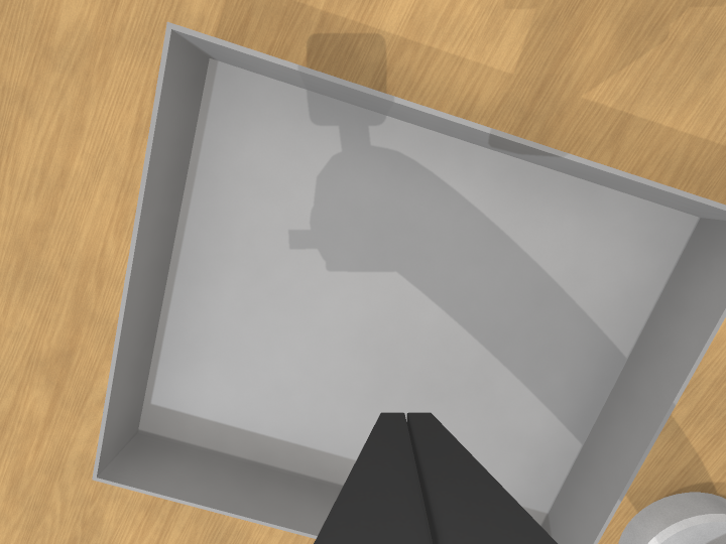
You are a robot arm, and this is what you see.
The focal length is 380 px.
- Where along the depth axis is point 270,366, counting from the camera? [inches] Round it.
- 9in
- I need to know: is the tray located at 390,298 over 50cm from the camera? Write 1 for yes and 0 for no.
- 0
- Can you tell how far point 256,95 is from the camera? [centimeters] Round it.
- 20cm
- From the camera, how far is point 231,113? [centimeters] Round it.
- 20cm
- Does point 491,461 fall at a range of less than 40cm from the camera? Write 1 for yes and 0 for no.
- 1
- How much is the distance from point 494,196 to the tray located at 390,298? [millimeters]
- 82mm
